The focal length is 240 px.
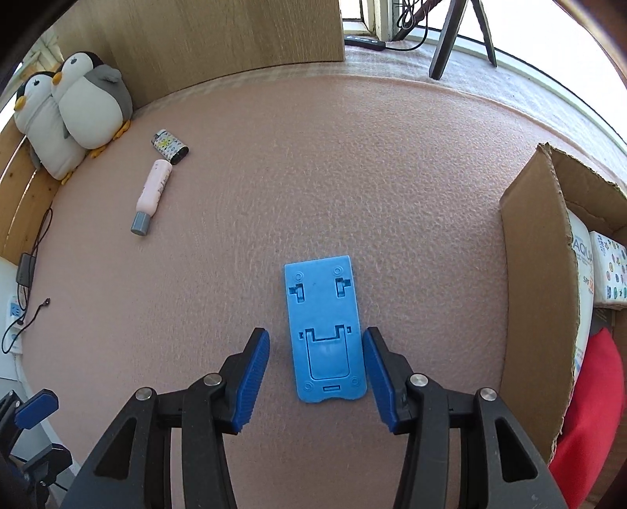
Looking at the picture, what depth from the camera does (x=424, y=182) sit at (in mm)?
144

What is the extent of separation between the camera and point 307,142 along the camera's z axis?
16.9cm

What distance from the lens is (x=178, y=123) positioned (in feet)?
0.718

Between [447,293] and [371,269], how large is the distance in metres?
0.047

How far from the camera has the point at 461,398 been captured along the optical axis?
2.64 inches

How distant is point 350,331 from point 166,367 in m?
0.125

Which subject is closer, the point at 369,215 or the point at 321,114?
the point at 369,215

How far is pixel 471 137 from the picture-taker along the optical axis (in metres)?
0.151

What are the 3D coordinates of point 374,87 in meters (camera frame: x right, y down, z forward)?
(0.059, -0.183, 0.184)

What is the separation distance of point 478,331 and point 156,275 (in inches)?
8.68

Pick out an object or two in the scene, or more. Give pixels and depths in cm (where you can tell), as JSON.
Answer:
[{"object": "cardboard box", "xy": [537, 274]}, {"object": "white bottle", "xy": [582, 255]}, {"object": "red cushion", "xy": [588, 399]}, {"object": "pink tabletop", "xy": [353, 176], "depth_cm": 15.3}, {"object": "blue phone stand", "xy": [323, 329], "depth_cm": 12.2}, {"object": "pink tube", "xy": [153, 194], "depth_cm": 16.5}]

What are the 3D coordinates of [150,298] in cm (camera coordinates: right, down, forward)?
(-12.3, 2.0, 15.1)

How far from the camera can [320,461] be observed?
0.344 ft

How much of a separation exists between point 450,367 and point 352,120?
0.635 feet

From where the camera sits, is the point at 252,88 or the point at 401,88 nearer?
the point at 401,88

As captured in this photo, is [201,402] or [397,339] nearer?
[201,402]

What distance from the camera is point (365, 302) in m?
0.128

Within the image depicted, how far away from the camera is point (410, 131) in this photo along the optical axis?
0.524ft
